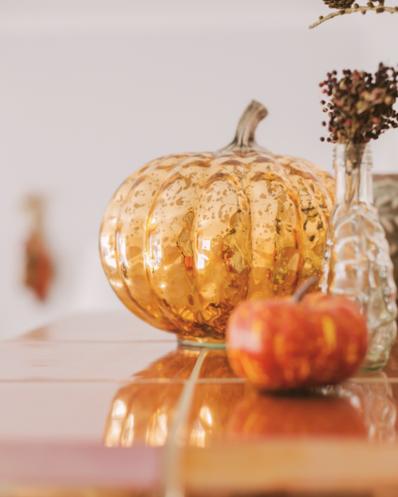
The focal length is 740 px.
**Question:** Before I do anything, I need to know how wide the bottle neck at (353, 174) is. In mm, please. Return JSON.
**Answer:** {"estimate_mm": 23}

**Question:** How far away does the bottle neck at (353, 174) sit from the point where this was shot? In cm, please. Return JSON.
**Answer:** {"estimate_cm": 48.1}

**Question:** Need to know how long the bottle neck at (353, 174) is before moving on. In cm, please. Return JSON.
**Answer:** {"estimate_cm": 3.7}

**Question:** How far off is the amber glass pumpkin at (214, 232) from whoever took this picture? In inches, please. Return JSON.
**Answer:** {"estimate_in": 20.9}

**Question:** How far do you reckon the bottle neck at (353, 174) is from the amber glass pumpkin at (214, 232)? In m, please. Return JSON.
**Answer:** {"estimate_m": 0.109}

